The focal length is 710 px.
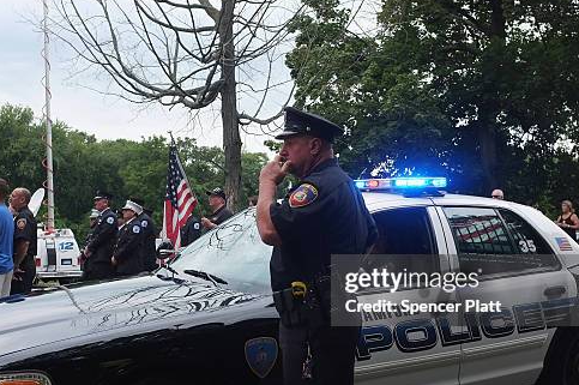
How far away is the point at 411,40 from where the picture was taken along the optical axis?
25.0 meters

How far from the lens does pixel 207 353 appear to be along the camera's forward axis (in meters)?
3.33

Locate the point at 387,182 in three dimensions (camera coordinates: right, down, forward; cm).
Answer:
(62, -6, 455)

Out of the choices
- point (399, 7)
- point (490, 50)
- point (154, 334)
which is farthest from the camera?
point (490, 50)

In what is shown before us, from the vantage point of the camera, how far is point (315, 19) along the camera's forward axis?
30.8 ft

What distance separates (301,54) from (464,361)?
6.40m

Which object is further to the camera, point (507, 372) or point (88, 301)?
point (507, 372)

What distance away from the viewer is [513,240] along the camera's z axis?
186 inches

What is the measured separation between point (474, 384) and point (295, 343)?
5.96 feet

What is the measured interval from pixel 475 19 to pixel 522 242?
22.4 metres

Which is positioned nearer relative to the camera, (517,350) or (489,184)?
(517,350)

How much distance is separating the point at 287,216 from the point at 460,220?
1963 mm

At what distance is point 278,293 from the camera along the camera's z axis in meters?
3.01

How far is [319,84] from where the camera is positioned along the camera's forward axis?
9642mm

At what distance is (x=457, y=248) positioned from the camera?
438 cm

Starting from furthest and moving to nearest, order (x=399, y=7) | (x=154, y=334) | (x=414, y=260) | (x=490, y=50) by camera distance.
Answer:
(x=490, y=50) > (x=399, y=7) > (x=414, y=260) > (x=154, y=334)

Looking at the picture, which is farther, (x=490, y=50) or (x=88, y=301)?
(x=490, y=50)

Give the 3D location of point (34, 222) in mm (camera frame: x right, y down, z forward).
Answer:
(-2810, 329, 7761)

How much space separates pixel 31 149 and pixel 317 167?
5723cm

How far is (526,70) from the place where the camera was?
22789mm

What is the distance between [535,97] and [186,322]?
2121cm

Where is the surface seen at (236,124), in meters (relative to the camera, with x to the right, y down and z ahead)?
(-0.68, -0.87, 9.14)

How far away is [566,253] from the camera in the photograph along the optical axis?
491 cm
